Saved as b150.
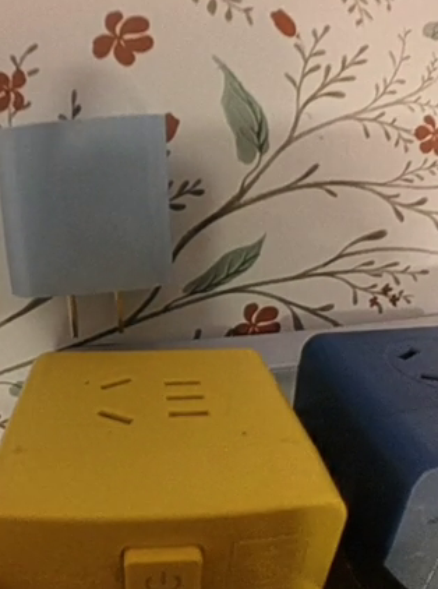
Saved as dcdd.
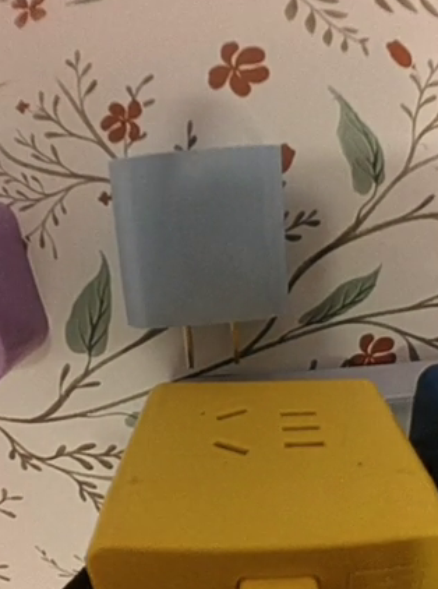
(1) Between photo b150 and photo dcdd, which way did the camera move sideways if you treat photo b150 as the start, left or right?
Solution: Left
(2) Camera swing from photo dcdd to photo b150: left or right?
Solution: Right
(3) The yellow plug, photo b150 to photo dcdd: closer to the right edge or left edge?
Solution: Right edge
